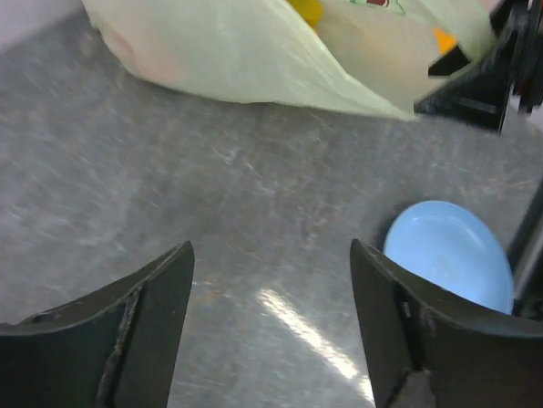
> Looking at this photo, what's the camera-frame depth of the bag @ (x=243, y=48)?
It's about 0.365 m away.
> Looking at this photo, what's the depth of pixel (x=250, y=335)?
It's about 0.411 m away.
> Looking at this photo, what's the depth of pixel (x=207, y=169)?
It's about 0.467 m away.
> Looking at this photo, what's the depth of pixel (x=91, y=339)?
It's about 0.066 m away.
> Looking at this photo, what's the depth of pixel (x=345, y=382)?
It's about 0.420 m away.
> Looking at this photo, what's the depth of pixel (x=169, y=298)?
It's about 0.112 m away.
